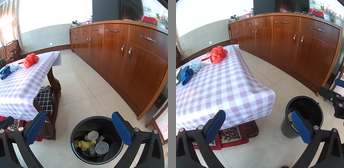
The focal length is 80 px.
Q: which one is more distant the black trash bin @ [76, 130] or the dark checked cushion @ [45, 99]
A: The farther one is the dark checked cushion.
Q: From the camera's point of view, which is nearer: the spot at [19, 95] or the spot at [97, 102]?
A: That would be the spot at [19, 95].
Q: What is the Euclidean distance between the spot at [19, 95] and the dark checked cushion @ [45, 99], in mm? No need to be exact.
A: It comes to 458 millimetres.
